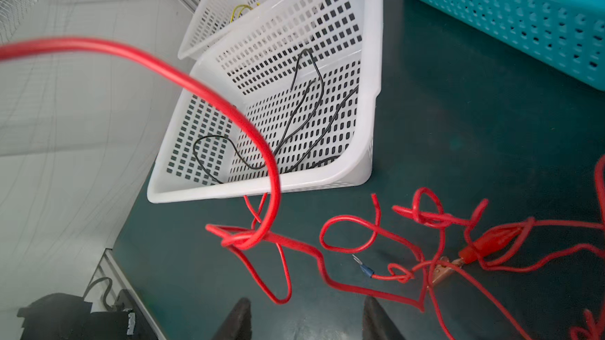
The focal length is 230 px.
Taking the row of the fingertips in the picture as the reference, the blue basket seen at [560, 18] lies above it.
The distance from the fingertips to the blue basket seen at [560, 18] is 25.4 cm.
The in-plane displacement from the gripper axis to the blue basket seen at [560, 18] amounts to 18.4 cm right and 11.1 cm up.
